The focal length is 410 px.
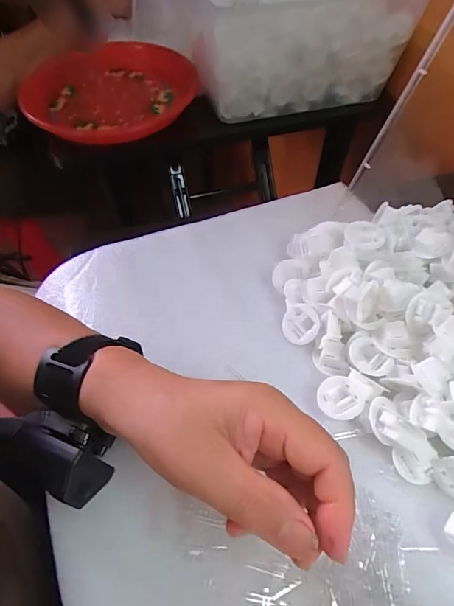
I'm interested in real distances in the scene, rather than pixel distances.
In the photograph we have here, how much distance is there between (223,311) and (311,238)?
4.00 inches

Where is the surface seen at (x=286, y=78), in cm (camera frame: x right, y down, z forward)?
(7.6, -28.7, 53.1)

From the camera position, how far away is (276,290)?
1.214 feet

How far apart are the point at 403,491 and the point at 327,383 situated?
0.09 m

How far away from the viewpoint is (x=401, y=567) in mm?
247

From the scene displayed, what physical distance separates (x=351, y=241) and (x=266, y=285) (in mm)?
83

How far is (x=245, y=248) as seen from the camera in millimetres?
403

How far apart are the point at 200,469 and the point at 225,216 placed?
0.994 feet

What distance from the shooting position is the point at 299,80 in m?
0.54

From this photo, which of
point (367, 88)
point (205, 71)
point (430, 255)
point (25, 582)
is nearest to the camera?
point (25, 582)

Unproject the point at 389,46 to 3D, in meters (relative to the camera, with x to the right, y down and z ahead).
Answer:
(0.209, -0.329, 0.535)

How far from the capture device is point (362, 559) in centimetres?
24.8

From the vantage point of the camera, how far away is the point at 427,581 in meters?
0.24

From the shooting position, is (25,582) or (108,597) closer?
(108,597)

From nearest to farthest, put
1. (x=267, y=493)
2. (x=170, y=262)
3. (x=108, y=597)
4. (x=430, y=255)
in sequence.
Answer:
(x=267, y=493) → (x=108, y=597) → (x=430, y=255) → (x=170, y=262)

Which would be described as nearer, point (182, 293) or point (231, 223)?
point (182, 293)

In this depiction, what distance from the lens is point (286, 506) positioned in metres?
0.18

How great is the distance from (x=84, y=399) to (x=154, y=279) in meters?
0.17

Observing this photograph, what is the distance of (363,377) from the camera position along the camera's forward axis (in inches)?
11.98

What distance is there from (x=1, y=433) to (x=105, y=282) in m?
0.20

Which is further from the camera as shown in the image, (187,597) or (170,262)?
(170,262)

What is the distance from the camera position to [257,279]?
383mm

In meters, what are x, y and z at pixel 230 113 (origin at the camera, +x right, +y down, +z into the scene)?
(0.004, -0.257, 0.564)
